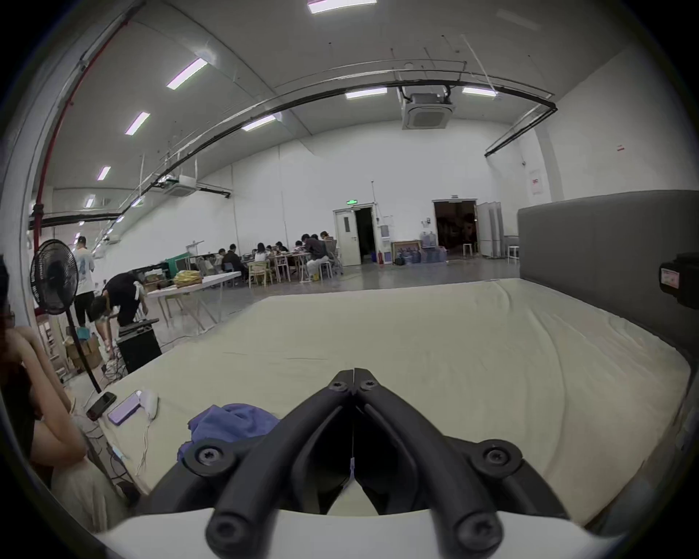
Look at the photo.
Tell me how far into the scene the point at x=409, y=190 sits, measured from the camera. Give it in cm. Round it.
657 centimeters
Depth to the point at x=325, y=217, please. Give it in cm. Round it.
727 centimeters
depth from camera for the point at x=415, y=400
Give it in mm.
389 millimeters
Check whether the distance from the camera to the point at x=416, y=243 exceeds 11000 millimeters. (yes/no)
No
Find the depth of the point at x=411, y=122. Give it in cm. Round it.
336 centimeters
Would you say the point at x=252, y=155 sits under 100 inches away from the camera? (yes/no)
No
